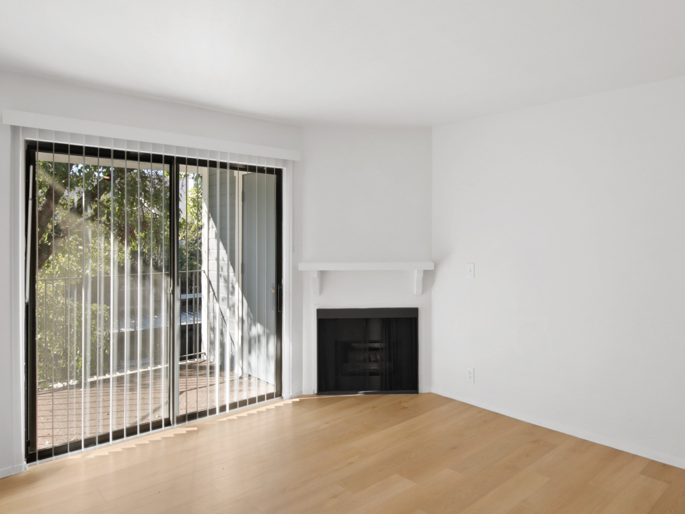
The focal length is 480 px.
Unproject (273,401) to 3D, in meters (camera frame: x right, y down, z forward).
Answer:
(-0.57, 1.24, 4.30)

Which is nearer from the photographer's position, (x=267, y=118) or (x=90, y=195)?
(x=90, y=195)

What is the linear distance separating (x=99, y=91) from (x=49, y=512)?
2495 millimetres

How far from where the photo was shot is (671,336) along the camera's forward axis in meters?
2.76

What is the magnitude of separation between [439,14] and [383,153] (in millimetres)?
2263

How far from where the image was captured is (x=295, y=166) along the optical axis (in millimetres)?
4298

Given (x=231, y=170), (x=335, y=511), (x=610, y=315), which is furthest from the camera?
(x=231, y=170)

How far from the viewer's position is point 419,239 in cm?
433

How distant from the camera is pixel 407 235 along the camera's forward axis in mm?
4328

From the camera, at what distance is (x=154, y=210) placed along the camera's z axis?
12.0 feet

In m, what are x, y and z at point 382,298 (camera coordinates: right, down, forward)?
(0.38, 0.38, 4.35)

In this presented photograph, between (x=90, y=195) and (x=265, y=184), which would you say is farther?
(x=265, y=184)

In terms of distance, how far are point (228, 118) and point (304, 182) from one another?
0.81 metres

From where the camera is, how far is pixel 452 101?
133 inches

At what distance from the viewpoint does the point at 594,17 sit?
6.42ft

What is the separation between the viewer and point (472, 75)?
280cm

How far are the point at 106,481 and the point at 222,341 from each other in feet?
3.94

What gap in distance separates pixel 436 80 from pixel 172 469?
9.54 feet

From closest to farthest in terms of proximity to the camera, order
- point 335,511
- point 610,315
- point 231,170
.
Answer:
point 335,511
point 610,315
point 231,170

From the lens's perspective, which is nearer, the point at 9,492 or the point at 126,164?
the point at 9,492

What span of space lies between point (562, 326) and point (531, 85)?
1.72 m

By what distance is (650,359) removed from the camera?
286 centimetres

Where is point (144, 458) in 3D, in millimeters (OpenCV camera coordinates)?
(-1241, 1284, 3323)
